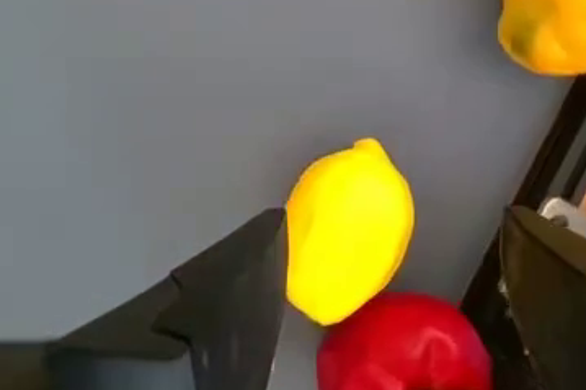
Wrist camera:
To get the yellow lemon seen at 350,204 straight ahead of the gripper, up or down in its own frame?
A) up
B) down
B)
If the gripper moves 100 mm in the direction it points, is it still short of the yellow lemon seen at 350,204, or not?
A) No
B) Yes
A)
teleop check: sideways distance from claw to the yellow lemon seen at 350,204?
left: 0.011 m
